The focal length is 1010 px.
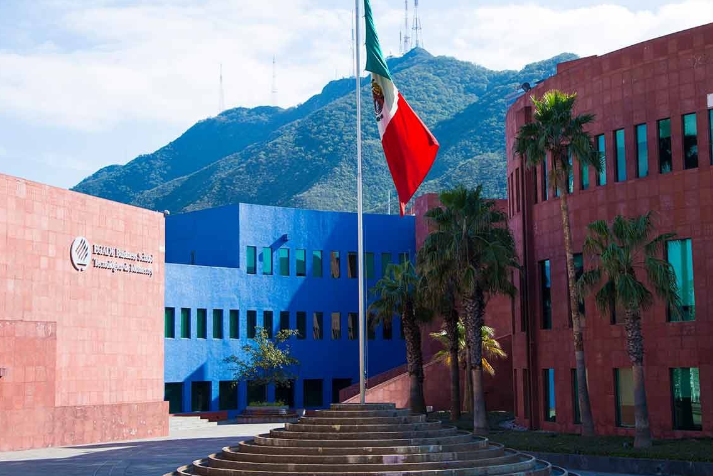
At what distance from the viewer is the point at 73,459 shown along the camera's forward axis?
113 ft

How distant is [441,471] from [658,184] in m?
19.2

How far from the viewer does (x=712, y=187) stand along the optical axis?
114 ft

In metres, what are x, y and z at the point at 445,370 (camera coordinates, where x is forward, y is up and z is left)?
(60.24, -7.90, -5.28)

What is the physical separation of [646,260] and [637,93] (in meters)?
7.74

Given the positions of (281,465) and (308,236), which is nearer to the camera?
(281,465)

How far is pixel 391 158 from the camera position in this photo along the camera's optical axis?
956 inches

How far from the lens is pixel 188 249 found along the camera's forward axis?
68725mm

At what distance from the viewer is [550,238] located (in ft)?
138

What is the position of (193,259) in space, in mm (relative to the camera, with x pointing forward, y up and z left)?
(68489, -1454, 11079)

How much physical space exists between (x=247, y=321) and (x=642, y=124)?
1386 inches

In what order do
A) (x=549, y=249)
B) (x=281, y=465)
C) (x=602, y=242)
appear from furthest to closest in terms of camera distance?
(x=549, y=249) > (x=602, y=242) > (x=281, y=465)

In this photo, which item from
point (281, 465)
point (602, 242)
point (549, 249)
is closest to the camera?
point (281, 465)

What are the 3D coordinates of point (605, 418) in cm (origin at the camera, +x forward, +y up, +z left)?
(3786, -674, -930)

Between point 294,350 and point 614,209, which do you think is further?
point 294,350

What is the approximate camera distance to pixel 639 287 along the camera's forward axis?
32.4 meters

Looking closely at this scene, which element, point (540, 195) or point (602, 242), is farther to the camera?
point (540, 195)

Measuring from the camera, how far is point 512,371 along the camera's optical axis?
166 ft

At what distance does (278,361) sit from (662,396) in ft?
103

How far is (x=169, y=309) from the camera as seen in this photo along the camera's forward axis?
199 feet

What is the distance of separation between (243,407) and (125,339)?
714 inches

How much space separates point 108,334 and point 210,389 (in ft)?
57.5

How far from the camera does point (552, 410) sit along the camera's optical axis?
137ft
